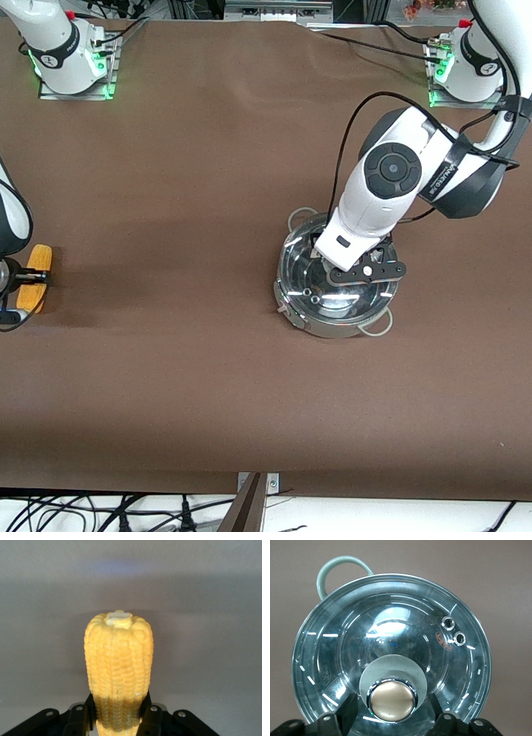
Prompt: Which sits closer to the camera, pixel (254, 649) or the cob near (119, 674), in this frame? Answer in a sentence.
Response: The cob near (119, 674) is closest.

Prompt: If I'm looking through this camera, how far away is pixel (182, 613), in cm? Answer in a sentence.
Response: I'd say 13.9 centimeters.

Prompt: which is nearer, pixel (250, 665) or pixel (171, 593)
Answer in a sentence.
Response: I'd say pixel (171, 593).

